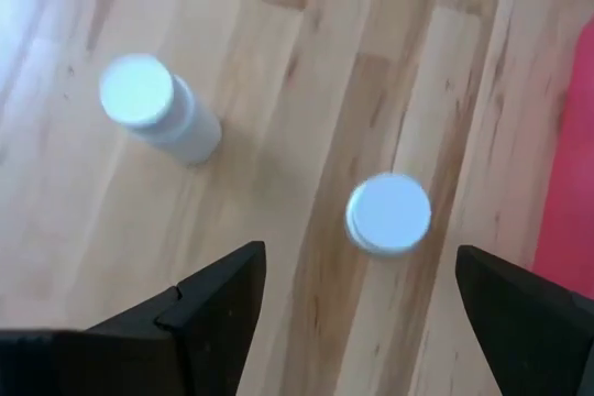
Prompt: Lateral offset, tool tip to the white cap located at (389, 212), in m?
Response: right by 0.015

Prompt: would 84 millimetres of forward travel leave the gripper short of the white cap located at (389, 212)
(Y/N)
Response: N

